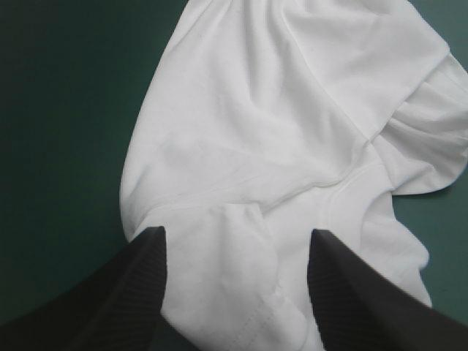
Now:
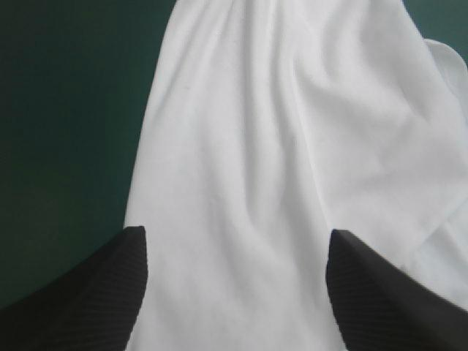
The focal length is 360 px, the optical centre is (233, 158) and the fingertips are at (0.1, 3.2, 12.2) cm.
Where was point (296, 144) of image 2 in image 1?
[290, 47]
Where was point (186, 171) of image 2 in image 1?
[197, 81]
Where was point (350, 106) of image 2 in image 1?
[330, 22]
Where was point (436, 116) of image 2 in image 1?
[397, 9]
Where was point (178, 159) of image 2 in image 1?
[190, 74]
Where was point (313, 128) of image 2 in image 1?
[303, 41]
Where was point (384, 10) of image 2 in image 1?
out of view
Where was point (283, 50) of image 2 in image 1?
[275, 4]
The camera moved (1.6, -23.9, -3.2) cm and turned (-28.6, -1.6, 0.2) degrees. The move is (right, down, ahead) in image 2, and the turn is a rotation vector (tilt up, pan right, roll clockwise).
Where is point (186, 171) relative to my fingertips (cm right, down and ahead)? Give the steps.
Same point in image 1: (197, 81)
Lens distortion: small
Without the rotation = (197, 81) rotated by (28.6, 1.6, -0.2) degrees = (198, -151)
Disparity in y = -151 − 171 = -322 px
Pixels from centre = -151 − 158 = -309 px
Depth = (focal length × move down − pixels from centre × move ahead) / disparity = (360 × (-23.9) − (-309) × (-3.2)) / (-322) = (-8604 − 988.8) / (-322) = -9592.8 / (-322) = 29.8 cm
Right of the camera = (x − centre x) × depth / focal length = (186 − 233) × 29.8 / 360 = -3.9 cm
Down from the camera = (y − centre y) × depth / focal length = (171 − 158) × 29.8 / 360 = 1.1 cm
Offset = (right, down, depth) − fingertips = (-3.9, 1.1, 29.8) − (0.1, 3.2, 12.2) = (-4.0, -2.1, 17.6) cm
Would the fingertips close on that exact spot? no
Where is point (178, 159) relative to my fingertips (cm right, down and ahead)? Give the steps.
Same point in image 1: (190, 74)
Lens distortion: small
Without the rotation = (190, 74) rotated by (28.6, 1.6, -0.2) degrees = (188, -162)
Disparity in y = -162 − 159 = -321 px
Pixels from centre = -162 − 158 = -320 px
Depth = (focal length × move down − pixels from centre × move ahead) / disparity = (360 × (-23.9) − (-320) × (-3.2)) / (-321) = (-8604 − 1024) / (-321) = -9628 / (-321) = 30.0 cm
Right of the camera = (x − centre x) × depth / focal length = (178 − 233) × 30.0 / 360 = -4.6 cm
Down from the camera = (y − centre y) × depth / focal length = (159 − 158) × 30.0 / 360 = 0.1 cm
Offset = (right, down, depth) − fingertips = (-4.6, 0.1, 30.0) − (0.1, 3.2, 12.2) = (-4.7, -3.1, 17.8) cm
Would the fingertips close on that exact spot? no
